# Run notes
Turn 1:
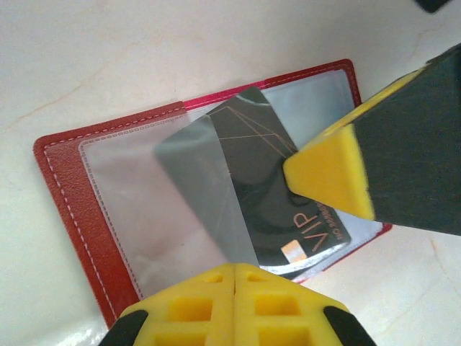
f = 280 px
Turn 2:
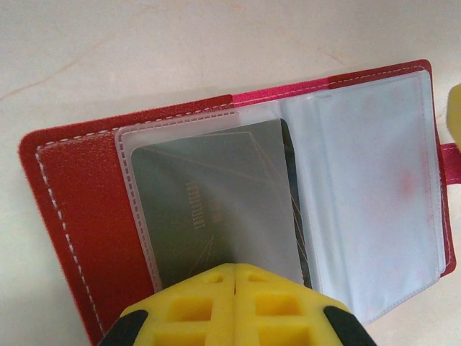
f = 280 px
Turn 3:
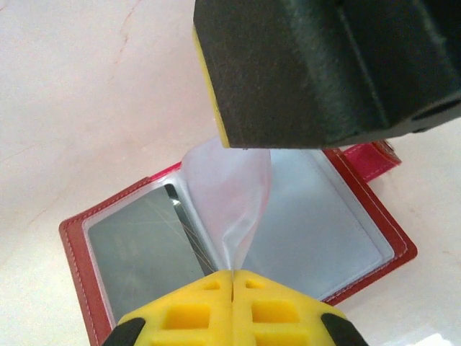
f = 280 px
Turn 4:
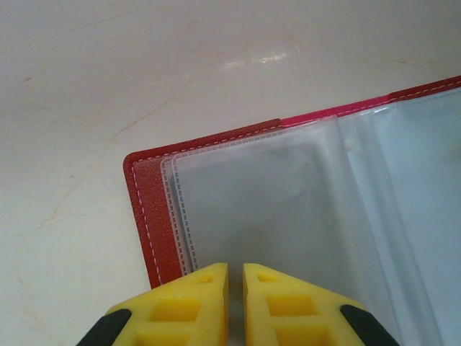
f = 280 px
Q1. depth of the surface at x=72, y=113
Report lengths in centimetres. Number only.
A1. 11

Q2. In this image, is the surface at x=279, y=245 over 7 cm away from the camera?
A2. yes

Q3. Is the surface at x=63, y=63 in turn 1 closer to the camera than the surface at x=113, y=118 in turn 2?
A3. no

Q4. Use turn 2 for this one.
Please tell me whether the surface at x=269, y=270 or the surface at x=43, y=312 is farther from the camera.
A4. surface at x=269, y=270

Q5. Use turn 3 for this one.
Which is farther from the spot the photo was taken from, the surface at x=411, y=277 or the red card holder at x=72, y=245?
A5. red card holder at x=72, y=245

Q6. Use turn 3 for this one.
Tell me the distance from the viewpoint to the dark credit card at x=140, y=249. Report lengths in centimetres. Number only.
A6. 15

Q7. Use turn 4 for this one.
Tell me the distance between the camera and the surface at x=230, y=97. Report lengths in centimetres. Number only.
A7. 11

